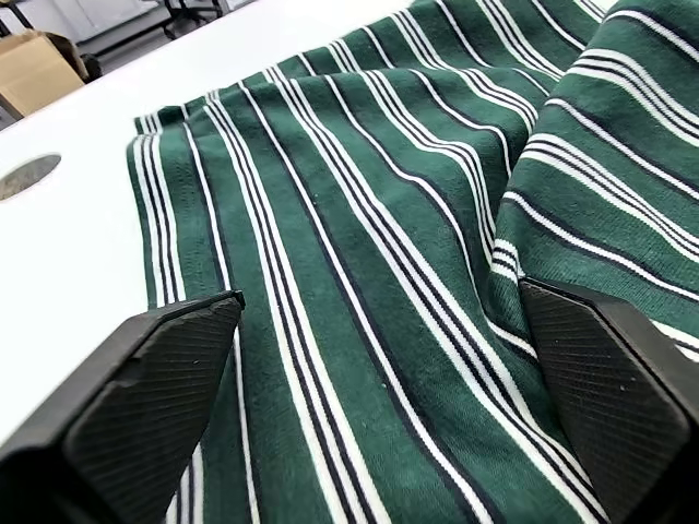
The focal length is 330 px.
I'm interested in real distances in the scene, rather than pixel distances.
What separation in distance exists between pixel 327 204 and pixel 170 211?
7.4 centimetres

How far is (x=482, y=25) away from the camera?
0.198m

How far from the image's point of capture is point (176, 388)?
68 millimetres

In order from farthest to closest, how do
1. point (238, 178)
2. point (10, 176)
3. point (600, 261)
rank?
point (10, 176) → point (238, 178) → point (600, 261)

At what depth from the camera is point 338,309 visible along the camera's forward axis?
110mm

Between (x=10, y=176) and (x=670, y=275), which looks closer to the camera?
(x=670, y=275)

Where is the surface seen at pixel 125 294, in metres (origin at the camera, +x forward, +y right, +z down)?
(0.134, -0.094, 0.006)

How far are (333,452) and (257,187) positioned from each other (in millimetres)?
118

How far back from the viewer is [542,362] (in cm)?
8.1

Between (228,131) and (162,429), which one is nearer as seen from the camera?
(162,429)

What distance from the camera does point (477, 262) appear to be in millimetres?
108

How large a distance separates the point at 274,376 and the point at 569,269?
91 mm

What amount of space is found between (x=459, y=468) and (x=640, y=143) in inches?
4.89

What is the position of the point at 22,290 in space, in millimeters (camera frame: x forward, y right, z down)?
(148, -152, 5)

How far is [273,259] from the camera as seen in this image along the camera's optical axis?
0.127 m

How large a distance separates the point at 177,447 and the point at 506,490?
2.81 inches

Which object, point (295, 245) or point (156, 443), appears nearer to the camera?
point (156, 443)

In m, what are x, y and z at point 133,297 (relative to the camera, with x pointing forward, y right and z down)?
(0.131, -0.089, 0.007)

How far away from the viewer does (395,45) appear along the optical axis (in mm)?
205

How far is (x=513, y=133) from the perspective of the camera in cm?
14.0

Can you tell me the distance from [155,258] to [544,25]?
0.246m

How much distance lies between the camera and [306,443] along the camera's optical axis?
8.6cm

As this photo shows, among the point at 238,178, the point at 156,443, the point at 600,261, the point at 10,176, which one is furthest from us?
the point at 10,176
